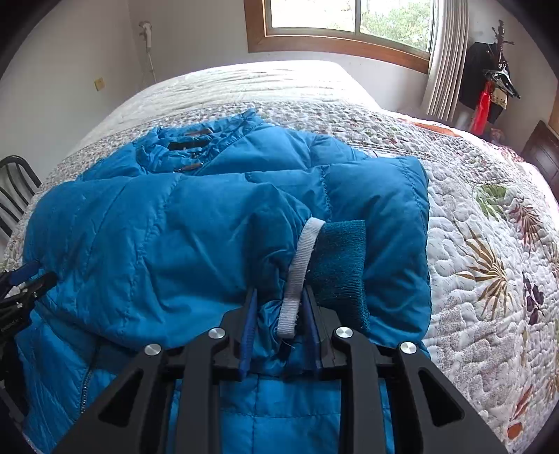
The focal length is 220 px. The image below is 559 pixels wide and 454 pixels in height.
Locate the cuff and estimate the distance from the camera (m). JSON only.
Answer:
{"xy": [335, 269], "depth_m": 0.107}

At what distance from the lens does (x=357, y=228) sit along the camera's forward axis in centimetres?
11.4

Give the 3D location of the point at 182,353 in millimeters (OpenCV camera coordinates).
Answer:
(-37, 44, 67)

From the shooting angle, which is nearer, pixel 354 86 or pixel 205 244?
pixel 205 244

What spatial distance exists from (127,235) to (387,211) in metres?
0.162

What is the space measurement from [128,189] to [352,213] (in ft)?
0.552

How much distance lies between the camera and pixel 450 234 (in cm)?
15.8

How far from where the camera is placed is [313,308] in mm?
90

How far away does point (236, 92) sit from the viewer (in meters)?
0.410

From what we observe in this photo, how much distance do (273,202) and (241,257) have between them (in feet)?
0.123

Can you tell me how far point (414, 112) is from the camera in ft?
4.421

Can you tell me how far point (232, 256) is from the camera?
11.1cm

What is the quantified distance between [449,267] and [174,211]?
216mm

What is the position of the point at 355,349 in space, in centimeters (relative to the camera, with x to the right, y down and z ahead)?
(2.7, 3.9, 6.5)

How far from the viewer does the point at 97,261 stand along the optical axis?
4.03 inches

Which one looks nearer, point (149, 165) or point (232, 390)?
point (232, 390)

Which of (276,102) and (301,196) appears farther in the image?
(276,102)

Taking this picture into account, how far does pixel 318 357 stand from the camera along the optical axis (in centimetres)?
6.6
